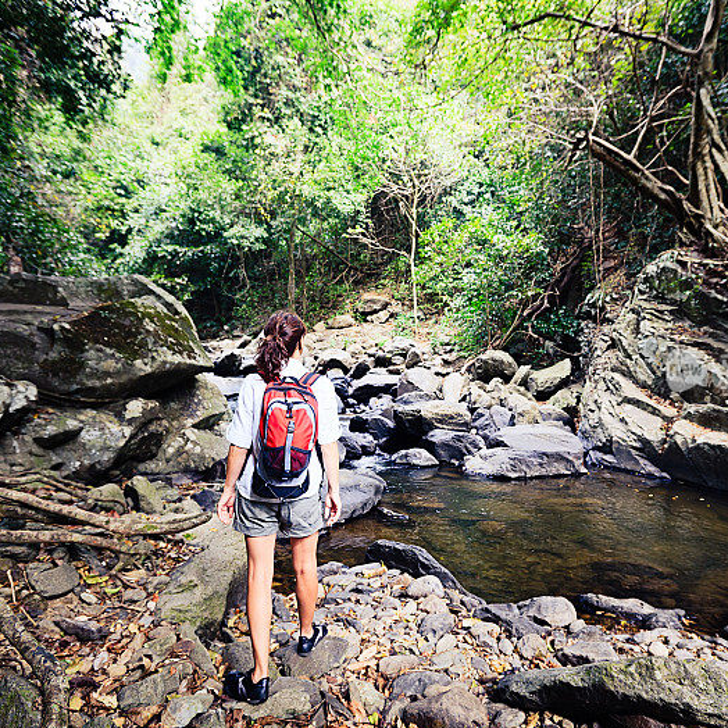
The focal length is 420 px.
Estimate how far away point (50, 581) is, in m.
2.688
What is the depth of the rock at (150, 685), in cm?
209.0
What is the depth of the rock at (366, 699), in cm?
233.0
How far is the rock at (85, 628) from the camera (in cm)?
240.7
